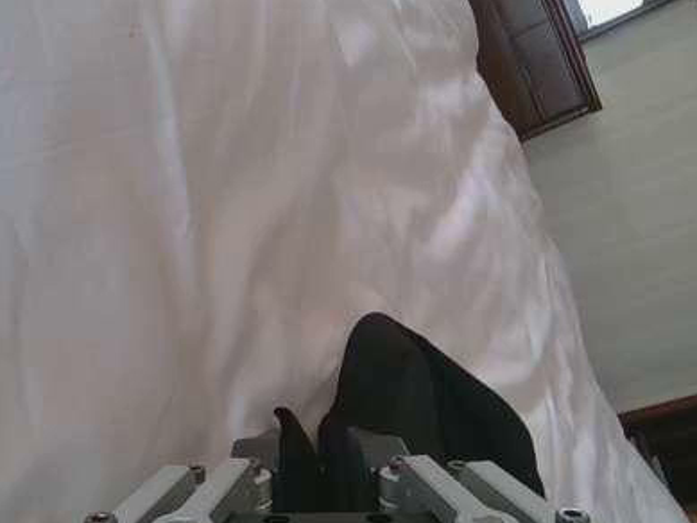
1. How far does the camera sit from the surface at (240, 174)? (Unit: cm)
23.3 centimetres
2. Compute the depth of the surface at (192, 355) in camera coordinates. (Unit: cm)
18.8 centimetres
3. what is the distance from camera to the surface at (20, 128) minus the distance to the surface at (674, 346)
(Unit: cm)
-338.9 centimetres
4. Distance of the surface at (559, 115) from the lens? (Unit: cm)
286.0 centimetres
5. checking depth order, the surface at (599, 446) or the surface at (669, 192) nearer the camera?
the surface at (599, 446)
